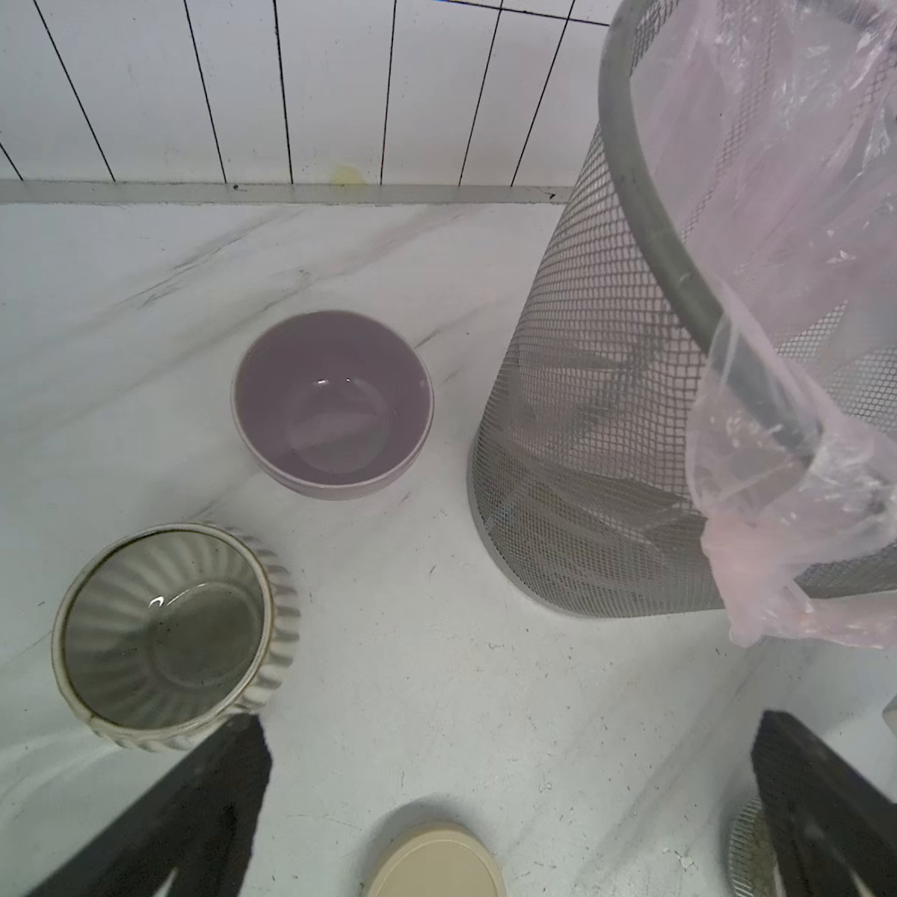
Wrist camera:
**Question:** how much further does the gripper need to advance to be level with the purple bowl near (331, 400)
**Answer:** 26.0 centimeters

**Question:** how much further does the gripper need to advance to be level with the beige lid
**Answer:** 8.6 centimeters

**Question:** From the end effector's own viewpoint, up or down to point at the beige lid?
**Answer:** Down

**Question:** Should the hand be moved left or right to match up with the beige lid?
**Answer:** Left

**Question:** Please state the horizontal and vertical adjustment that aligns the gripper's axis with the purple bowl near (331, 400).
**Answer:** Left: 11.3 centimeters and down: 3.9 centimeters

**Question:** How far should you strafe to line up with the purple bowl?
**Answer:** Left: 11.3 centimeters

